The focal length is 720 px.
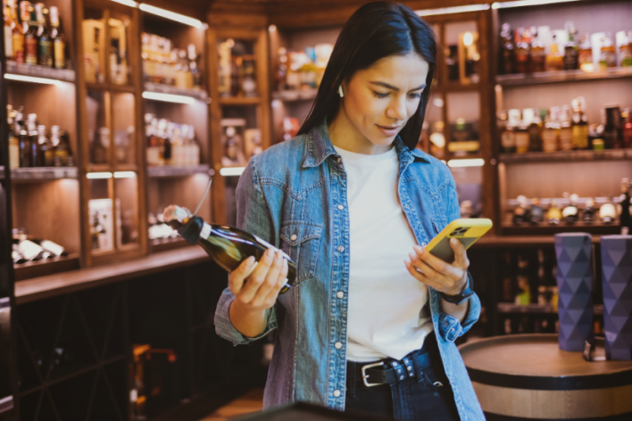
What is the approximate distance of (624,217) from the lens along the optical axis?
4481mm

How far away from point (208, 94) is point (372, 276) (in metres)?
3.85

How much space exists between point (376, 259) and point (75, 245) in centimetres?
282

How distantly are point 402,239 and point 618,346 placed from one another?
1359mm

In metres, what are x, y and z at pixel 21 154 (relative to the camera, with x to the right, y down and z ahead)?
(-1.49, -0.28, 3.63)

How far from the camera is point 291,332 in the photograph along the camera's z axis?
1.56 m

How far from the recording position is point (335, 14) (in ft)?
16.8

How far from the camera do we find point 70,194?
395 cm

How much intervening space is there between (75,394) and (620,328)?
9.03 ft

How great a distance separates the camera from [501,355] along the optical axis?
8.64 ft

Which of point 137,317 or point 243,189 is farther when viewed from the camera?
point 137,317

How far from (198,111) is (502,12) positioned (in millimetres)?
2257

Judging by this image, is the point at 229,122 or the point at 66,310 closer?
the point at 66,310

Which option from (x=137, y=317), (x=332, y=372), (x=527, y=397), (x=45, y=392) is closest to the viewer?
(x=332, y=372)

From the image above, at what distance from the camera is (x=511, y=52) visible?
4.74 meters

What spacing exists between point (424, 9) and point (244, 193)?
145 inches

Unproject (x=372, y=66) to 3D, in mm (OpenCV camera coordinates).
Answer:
(124, -316, 1558)

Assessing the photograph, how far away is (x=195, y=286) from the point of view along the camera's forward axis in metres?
4.70

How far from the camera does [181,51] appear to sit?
4.95m

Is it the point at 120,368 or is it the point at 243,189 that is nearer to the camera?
the point at 243,189

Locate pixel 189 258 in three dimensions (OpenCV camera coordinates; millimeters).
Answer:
(-794, 299, 4529)

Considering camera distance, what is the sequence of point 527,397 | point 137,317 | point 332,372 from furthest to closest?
point 137,317 > point 527,397 > point 332,372

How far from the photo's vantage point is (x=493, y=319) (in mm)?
4666
